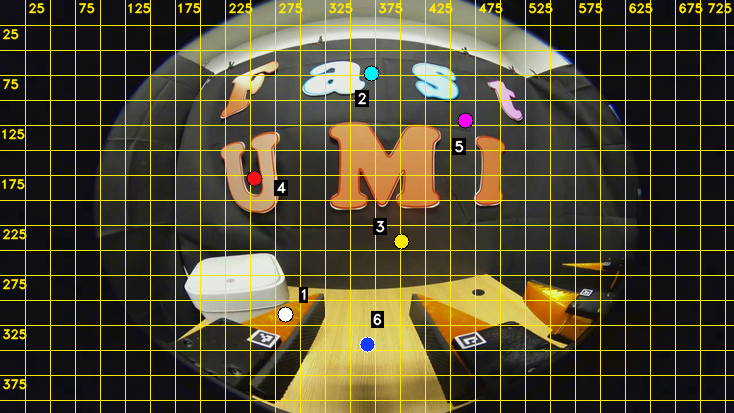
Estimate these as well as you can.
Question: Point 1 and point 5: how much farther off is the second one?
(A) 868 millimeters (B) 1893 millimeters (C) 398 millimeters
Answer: (C) 398 millimeters

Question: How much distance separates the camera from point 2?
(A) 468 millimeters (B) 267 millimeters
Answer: (A) 468 millimeters

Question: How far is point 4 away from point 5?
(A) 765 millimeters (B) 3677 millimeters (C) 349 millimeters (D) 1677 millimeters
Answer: (A) 765 millimeters

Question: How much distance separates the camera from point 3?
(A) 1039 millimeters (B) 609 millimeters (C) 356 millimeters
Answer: (B) 609 millimeters

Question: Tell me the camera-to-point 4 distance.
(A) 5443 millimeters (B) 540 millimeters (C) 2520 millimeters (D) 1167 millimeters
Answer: (B) 540 millimeters

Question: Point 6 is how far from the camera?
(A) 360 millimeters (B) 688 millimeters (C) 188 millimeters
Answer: (A) 360 millimeters

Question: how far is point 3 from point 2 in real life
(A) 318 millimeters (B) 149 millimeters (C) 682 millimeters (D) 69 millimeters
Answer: (C) 682 millimeters

